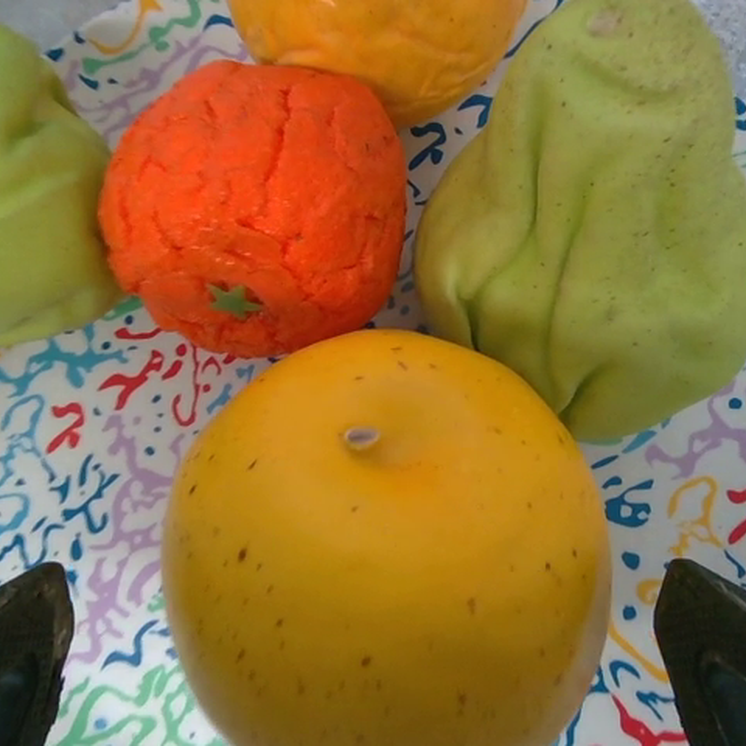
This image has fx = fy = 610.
Question: distance from fingertips to the matte yellow-green pear located at (x=597, y=252)? Answer in a sentence.
Answer: The matte yellow-green pear located at (x=597, y=252) sits 6.4 centimetres from the gripper's fingertips.

Question: How big is the sideways gap from the hand to the round speckled multicoloured plate located at (x=44, y=457), and which way? Answer in a sentence.
Answer: Lining my fingers up with the round speckled multicoloured plate located at (x=44, y=457) takes a sideways move of 8.4 centimetres to the left.

Question: How much further along its pointing direction must the tool tip go to reach the level of the round speckled multicoloured plate located at (x=44, y=457)? Answer in a sentence.
Answer: Looking down the gripper's axis, the fingertips are behind the round speckled multicoloured plate located at (x=44, y=457) by 6.2 centimetres.

